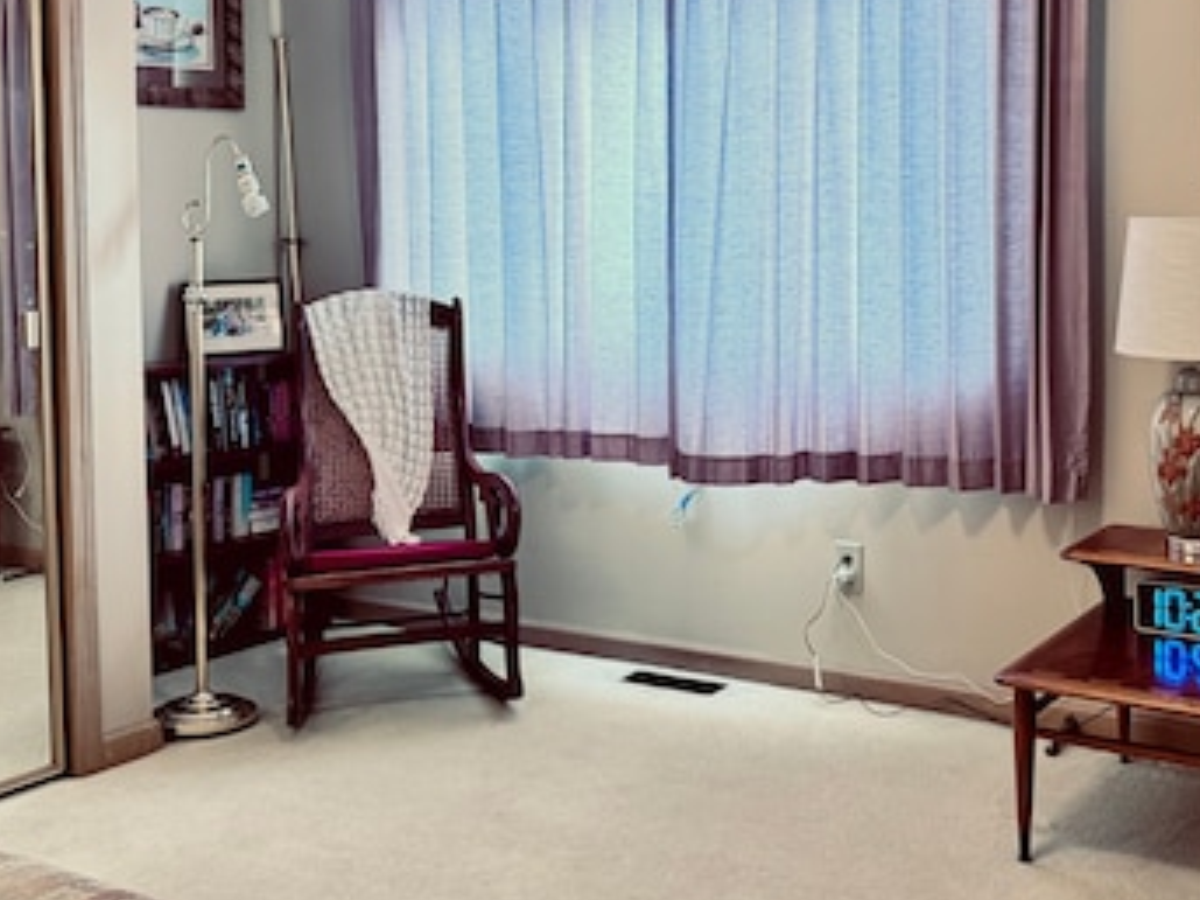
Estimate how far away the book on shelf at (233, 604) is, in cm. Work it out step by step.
Edges: (256, 574), (212, 639)
Actual size ≈ 23.5 cm
Apparent size = √((256 − 212)² + (639 − 574)²) = 78 px
Focal length ≈ 1500 px
Depth = focal length × actual size / apparent size = 1500 × 23.5 / 78 = 451.9 cm
